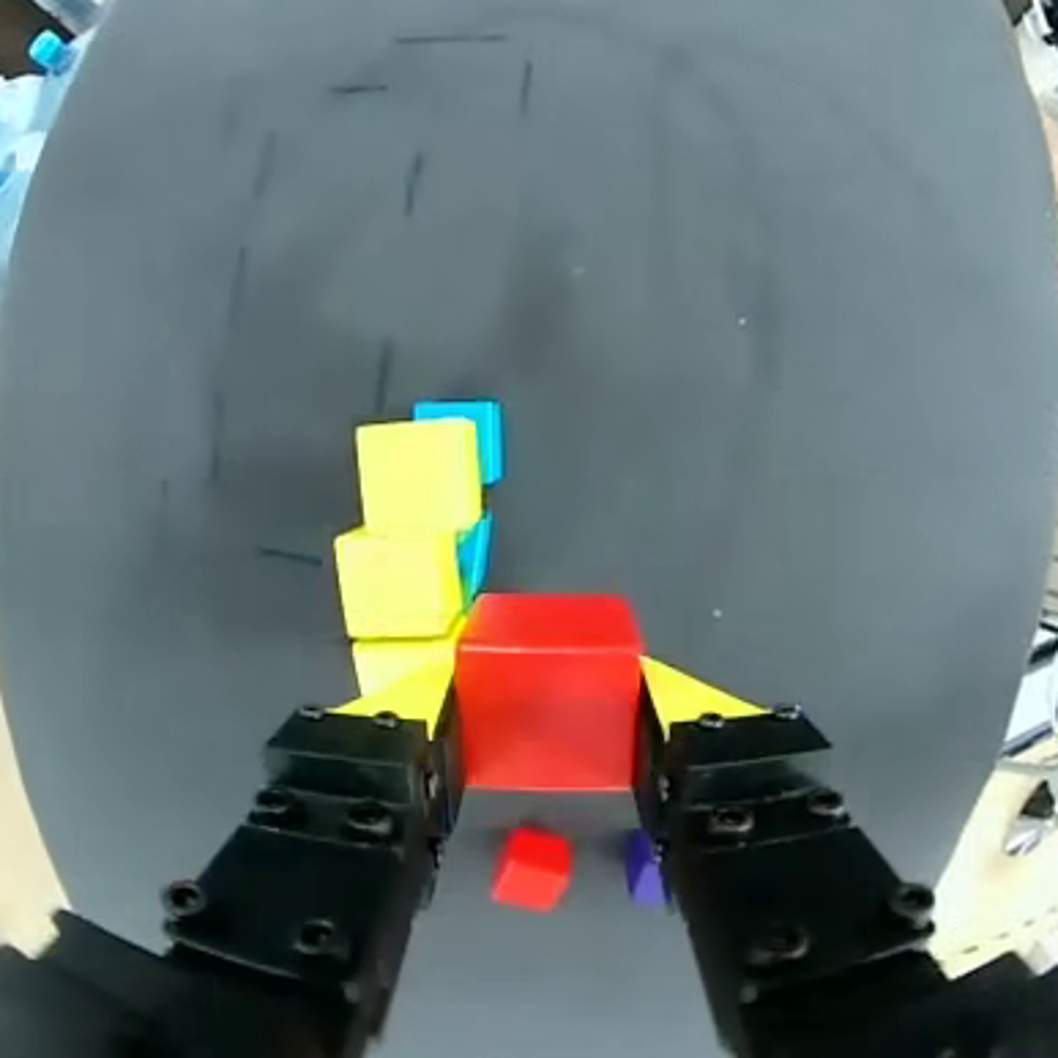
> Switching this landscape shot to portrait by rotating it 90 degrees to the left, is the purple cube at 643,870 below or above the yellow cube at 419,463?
above
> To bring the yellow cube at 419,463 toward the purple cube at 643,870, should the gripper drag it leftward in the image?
no
